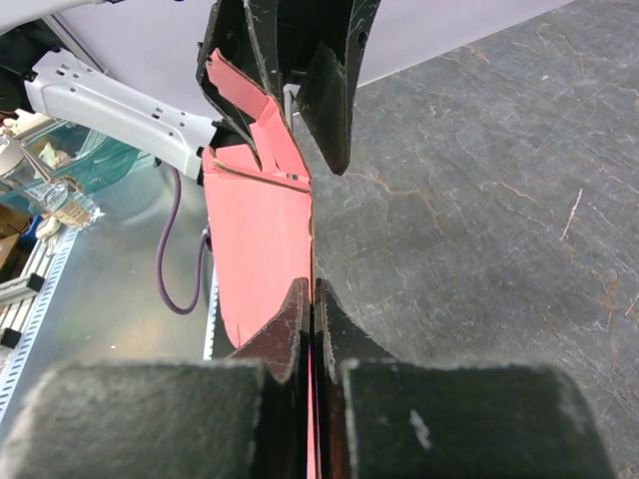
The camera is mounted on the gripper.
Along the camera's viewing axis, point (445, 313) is 15.5 in out.
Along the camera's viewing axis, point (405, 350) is 15.3 in out.
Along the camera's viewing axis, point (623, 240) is 14.4 in out.
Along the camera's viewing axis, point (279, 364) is 2.9 in out.
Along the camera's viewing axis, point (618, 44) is 19.9 in out.
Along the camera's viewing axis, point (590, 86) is 19.1 in out.
